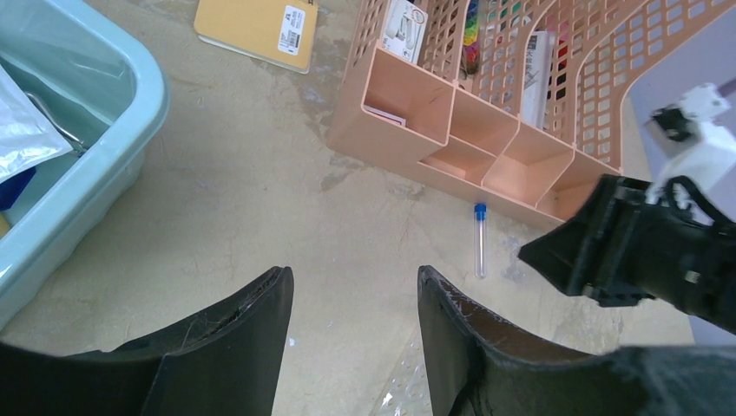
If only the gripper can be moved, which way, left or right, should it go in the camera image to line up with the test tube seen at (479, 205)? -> right
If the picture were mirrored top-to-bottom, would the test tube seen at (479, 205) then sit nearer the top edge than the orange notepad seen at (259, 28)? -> yes
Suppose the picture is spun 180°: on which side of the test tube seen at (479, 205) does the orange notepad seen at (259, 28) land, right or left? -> right
